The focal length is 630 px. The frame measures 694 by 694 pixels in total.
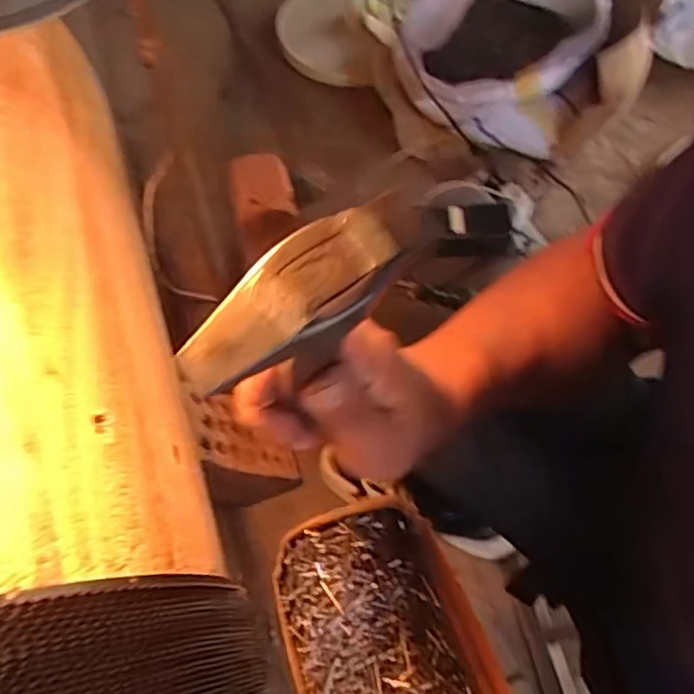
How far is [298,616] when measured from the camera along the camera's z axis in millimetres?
461

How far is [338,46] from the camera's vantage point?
1.287 m

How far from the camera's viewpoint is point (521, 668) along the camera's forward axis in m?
0.841

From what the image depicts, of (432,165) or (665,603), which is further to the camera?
(432,165)

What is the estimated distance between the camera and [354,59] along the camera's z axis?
1.246 meters

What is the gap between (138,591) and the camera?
334 mm

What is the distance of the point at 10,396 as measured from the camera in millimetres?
333

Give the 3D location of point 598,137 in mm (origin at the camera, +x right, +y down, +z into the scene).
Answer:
(465, -390, 1170)

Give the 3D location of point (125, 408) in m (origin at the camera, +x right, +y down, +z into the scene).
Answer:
(-0.145, 0.040, 0.409)

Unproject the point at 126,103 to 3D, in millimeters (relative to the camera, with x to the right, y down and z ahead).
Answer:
(-420, -464, 1165)

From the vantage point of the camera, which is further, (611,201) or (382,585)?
(611,201)

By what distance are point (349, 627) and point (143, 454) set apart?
0.192m

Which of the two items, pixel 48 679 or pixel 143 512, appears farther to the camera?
pixel 143 512

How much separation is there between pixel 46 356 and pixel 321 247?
0.256 metres

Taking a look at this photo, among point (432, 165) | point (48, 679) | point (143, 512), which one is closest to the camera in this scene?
point (48, 679)

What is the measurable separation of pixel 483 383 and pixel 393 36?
1120 mm

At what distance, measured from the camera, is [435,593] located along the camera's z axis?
19.09 inches

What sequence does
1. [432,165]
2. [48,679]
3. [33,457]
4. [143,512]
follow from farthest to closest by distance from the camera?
1. [432,165]
2. [143,512]
3. [33,457]
4. [48,679]

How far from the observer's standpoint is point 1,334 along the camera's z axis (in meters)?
0.349

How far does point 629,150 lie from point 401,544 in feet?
3.199

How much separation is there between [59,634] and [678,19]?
1.368 meters

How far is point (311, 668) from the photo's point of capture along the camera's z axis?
44.7 centimetres

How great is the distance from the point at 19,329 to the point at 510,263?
0.620 metres
